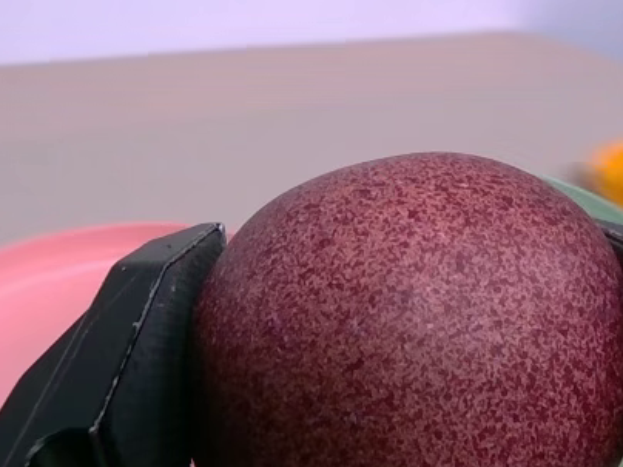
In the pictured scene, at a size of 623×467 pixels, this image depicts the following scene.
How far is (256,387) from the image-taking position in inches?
2.77

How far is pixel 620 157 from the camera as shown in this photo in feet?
1.332

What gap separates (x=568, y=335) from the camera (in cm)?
6.9

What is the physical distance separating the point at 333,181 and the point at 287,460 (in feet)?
0.116

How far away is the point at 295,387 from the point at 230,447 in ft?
0.042

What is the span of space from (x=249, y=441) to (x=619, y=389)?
1.76 inches

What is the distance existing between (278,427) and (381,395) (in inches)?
0.49

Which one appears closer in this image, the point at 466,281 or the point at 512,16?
the point at 466,281

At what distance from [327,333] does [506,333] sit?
20 mm

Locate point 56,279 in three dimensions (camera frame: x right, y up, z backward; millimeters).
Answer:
(-119, -21, -294)

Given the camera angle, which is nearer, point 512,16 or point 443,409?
point 443,409

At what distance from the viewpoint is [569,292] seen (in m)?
0.071

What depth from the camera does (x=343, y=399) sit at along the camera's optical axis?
2.59 inches

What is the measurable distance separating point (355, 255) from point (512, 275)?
0.018 meters

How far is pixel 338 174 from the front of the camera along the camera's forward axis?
8.5cm

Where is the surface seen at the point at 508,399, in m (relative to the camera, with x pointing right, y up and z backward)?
(0.021, -0.018, -0.065)

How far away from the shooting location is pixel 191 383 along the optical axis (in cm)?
8.0

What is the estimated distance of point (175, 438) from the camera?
0.077m

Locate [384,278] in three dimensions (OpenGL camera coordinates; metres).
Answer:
(0.008, -0.005, -0.069)

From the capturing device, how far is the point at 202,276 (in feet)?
0.294
